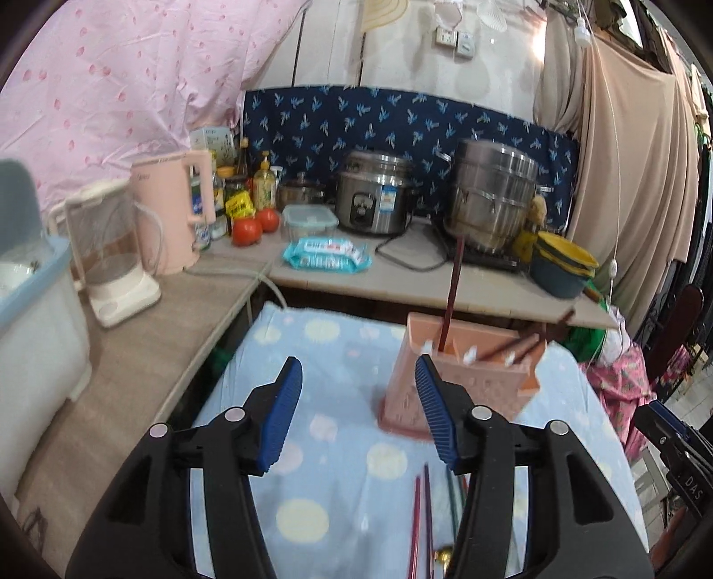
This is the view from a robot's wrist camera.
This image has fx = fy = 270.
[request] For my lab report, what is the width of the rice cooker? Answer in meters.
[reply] Maybe 0.242 meters.
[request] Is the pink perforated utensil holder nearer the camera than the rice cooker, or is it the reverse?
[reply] Closer: the pink perforated utensil holder
